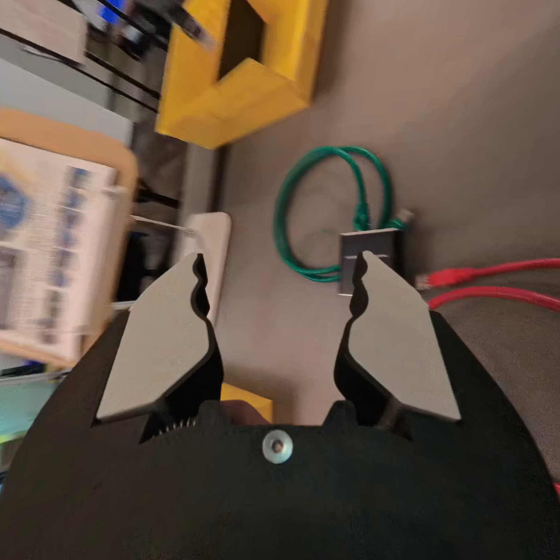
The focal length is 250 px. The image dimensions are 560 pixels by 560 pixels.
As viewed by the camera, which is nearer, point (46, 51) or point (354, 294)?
point (354, 294)

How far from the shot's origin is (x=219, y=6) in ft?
1.316

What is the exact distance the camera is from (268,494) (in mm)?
44

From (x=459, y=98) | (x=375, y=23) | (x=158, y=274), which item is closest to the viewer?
(x=459, y=98)

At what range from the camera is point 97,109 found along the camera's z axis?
3.650 metres

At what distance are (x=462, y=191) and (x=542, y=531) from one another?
0.725ft

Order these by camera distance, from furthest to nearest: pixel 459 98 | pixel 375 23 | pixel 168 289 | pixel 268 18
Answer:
pixel 268 18
pixel 375 23
pixel 459 98
pixel 168 289

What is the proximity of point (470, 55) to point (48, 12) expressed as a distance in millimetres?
1709

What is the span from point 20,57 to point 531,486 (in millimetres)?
6793

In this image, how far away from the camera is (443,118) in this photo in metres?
0.216

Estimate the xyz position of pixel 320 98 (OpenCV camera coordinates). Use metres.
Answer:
(0.052, -0.236, 0.317)

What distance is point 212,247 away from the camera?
464 millimetres

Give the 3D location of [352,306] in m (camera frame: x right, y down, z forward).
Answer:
(0.031, 0.011, 0.105)

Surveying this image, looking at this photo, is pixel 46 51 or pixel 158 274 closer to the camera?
pixel 46 51

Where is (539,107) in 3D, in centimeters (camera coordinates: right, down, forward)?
(18.3, -12.2, 17.3)

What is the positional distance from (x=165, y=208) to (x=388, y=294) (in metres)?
3.020

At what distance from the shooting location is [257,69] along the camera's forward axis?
267 millimetres

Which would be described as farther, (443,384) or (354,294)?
(354,294)

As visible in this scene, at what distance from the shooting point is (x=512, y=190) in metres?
0.180

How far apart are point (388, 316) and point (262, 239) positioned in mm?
304

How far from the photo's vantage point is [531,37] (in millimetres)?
179

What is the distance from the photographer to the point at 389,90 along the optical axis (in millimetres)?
252

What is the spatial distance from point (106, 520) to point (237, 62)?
1.695ft
